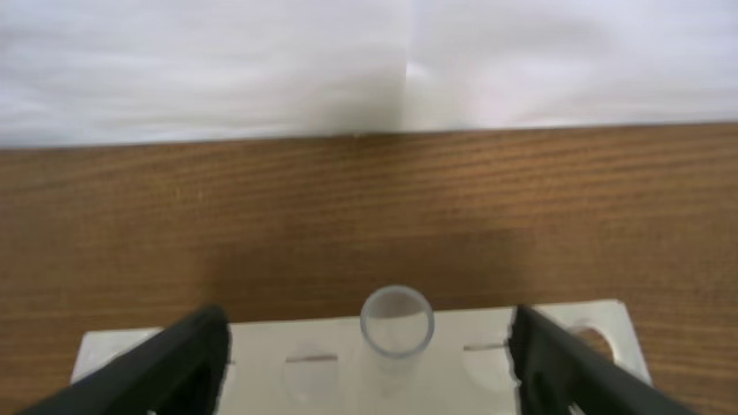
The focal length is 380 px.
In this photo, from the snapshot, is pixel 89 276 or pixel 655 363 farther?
pixel 89 276

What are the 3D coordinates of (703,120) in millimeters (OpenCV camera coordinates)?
(236, -64, 263)

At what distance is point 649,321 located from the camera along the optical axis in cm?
20.5

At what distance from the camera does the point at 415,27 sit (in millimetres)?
198

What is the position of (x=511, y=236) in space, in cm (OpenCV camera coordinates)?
(8.7, 1.6, 23.1)

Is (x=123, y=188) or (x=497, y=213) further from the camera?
(x=123, y=188)

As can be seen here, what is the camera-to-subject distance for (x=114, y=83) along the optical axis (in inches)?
9.12

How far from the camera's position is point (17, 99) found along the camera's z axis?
0.246 meters

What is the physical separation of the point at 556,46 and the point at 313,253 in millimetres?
184

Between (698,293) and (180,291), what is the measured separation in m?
0.300

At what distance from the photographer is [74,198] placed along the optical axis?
10.26 inches

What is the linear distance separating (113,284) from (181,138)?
0.111 meters

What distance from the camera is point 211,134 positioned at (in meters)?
0.275

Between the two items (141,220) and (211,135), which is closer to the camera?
(141,220)

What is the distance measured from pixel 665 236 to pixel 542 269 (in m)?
0.080

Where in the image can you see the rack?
(288,360)

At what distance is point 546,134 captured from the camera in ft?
0.870

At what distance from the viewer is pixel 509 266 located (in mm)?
223
